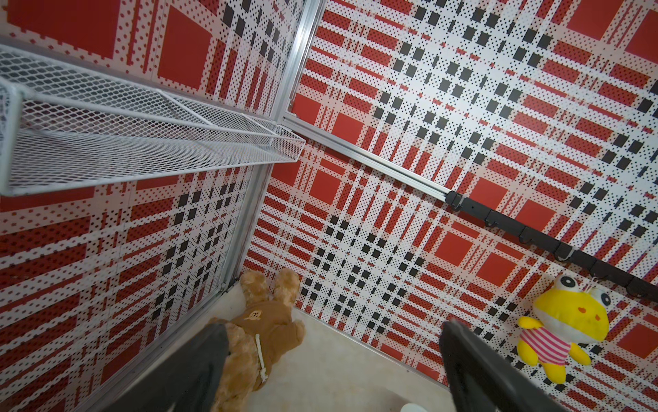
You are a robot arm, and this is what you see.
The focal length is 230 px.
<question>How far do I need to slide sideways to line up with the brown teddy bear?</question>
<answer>left: 13.0 centimeters</answer>
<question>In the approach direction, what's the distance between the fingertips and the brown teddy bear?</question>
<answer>22.9 centimeters</answer>
